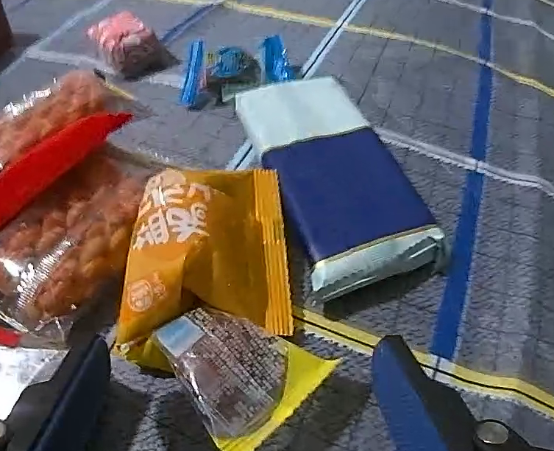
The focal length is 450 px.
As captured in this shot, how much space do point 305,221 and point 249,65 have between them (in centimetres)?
11.0

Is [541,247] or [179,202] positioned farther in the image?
[541,247]

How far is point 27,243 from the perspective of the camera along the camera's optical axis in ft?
0.476

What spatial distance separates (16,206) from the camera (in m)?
0.149

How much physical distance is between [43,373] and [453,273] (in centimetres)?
14.8

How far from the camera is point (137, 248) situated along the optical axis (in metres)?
0.137

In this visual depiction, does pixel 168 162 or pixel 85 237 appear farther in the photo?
pixel 168 162

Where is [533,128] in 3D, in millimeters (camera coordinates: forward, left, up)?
(228, -149, 55)

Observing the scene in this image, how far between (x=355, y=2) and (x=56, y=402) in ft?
1.134

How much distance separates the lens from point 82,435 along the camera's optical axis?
85mm

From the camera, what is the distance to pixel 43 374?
0.110 m

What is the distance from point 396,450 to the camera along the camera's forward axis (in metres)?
0.125

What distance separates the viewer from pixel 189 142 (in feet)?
0.705

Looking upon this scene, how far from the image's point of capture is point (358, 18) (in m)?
0.307

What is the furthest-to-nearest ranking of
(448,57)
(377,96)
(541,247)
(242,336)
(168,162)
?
1. (448,57)
2. (377,96)
3. (168,162)
4. (541,247)
5. (242,336)

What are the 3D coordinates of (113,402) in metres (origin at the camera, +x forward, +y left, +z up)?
(0.134, 0.052, -0.058)

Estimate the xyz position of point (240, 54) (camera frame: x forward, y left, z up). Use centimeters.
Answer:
(22.9, 1.9, 9.1)

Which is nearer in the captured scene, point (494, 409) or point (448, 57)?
point (494, 409)

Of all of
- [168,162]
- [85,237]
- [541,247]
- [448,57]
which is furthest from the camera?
[448,57]

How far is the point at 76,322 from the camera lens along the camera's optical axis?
14.7cm

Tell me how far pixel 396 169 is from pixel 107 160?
0.124 metres

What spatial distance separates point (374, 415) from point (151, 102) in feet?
0.632

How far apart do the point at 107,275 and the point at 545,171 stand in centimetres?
21.2
